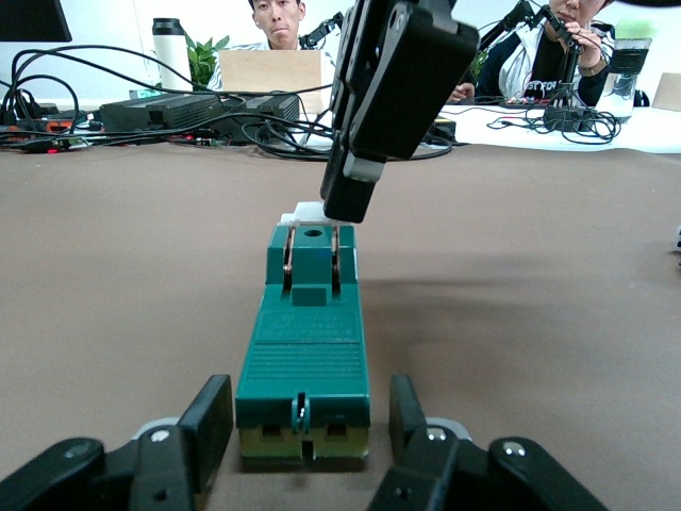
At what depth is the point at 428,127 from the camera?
0.17 m

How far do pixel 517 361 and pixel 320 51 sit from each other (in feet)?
3.18

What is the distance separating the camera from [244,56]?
1000 mm

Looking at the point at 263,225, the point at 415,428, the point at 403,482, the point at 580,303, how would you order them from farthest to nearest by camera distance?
the point at 263,225, the point at 580,303, the point at 415,428, the point at 403,482

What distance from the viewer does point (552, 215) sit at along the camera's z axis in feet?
1.19

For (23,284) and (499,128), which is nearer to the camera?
(23,284)

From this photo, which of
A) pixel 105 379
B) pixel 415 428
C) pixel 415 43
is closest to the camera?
pixel 415 428

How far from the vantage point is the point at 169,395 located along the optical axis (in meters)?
0.17

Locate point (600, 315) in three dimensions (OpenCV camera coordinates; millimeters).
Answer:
(139, 30, 222)

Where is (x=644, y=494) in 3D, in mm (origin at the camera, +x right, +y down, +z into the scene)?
(96, 75, 131)

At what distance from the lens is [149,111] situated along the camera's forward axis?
65.3 centimetres

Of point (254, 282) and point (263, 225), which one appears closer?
point (254, 282)

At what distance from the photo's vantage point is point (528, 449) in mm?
106

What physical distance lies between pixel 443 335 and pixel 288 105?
57.9 centimetres

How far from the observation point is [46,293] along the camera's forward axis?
241 millimetres

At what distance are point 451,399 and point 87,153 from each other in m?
0.61

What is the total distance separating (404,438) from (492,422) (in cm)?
5.5

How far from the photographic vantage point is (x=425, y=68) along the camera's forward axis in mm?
152

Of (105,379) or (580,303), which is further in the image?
(580,303)

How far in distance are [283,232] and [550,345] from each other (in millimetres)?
141

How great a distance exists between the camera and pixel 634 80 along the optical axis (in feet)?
2.87

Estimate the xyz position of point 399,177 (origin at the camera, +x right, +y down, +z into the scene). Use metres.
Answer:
(0.064, -0.094, 0.469)

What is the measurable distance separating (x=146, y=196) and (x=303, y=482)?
1.161ft
